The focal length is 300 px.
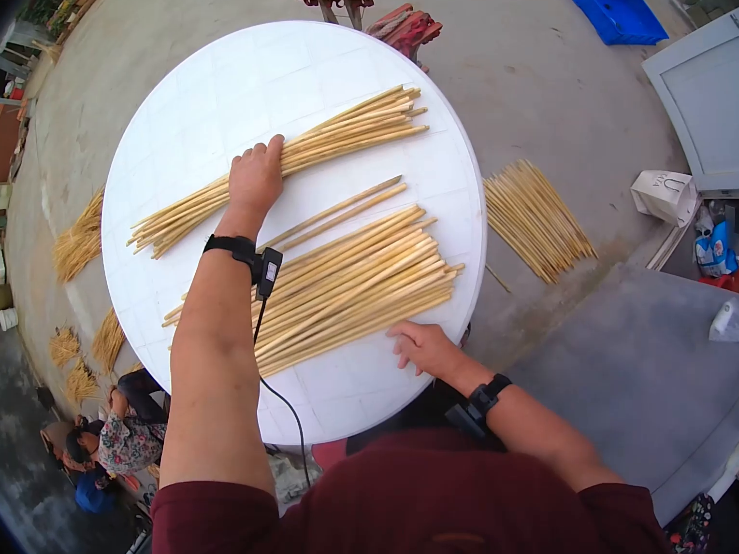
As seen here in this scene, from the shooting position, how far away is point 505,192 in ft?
3.63

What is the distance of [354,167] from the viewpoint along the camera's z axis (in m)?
0.45

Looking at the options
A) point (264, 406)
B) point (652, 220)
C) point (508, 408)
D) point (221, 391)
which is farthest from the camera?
point (652, 220)

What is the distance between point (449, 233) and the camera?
0.46 meters

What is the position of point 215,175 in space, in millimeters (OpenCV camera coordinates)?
(-292, -189, 481)

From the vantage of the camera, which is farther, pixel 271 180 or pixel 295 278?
pixel 295 278

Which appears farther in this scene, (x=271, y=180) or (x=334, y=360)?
(x=334, y=360)

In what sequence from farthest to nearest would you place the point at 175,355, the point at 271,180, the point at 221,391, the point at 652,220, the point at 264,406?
the point at 652,220 → the point at 264,406 → the point at 271,180 → the point at 175,355 → the point at 221,391

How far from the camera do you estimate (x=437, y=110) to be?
1.384 ft

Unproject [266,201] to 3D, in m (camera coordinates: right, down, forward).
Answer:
(-0.149, -0.107, 0.400)

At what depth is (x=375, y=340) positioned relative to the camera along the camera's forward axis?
0.50m

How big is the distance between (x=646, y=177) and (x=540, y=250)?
741 millimetres

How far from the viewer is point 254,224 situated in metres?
0.38

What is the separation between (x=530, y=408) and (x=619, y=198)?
1375 millimetres

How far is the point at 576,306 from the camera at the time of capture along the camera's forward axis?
3.828 feet

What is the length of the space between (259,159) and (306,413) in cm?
47.4

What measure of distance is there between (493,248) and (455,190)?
2.831 feet

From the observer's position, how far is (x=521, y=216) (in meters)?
1.11

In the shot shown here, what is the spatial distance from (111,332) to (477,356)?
2.27m

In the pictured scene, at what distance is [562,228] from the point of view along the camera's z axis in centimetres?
108.2

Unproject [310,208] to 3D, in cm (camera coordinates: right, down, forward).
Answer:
(-9.7, -11.1, 46.8)

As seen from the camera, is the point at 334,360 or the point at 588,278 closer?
the point at 334,360

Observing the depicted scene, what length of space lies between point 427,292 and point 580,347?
2.653 feet
